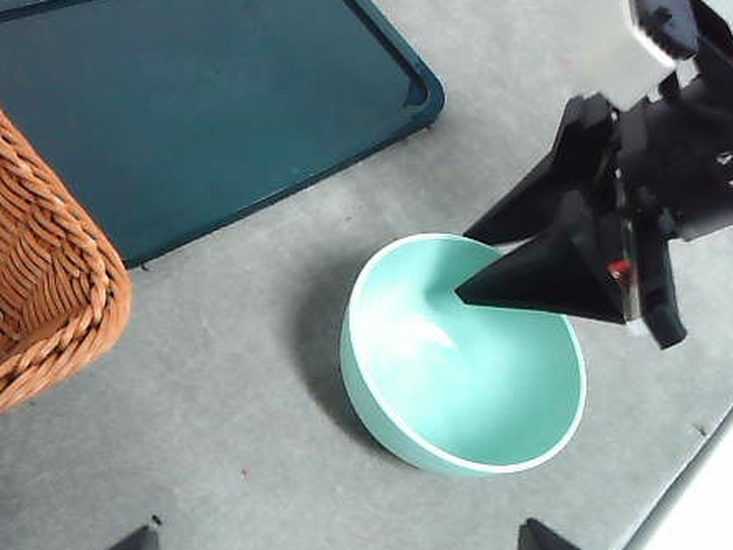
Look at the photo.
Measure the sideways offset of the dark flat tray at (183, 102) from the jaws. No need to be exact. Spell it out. Left: nine centimetres
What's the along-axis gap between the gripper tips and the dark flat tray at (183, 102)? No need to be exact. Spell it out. Thirty-three centimetres
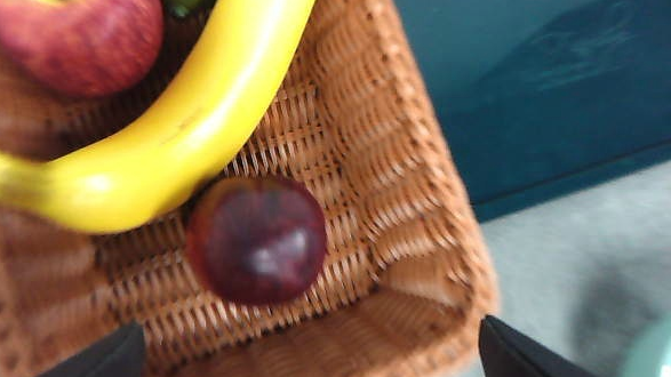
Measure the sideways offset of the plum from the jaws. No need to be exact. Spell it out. Left: two centimetres
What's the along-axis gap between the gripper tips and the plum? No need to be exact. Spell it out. Eight centimetres
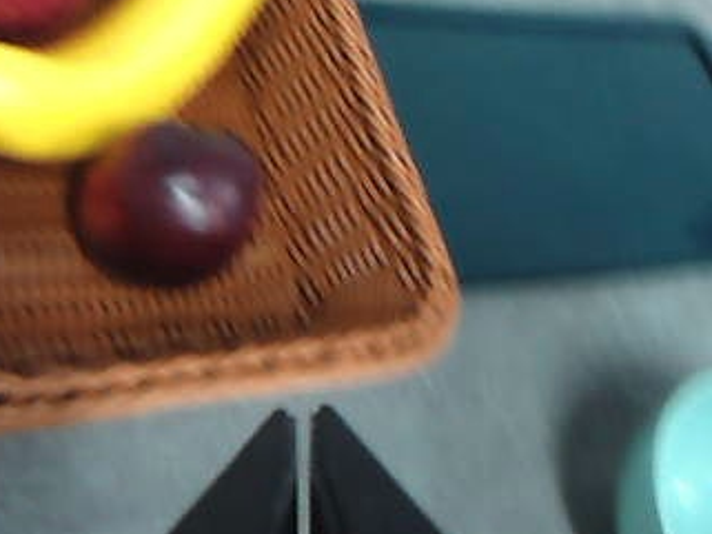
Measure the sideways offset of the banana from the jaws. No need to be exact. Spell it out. Left: seven centimetres
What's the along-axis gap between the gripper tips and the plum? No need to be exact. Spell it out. Twenty centimetres
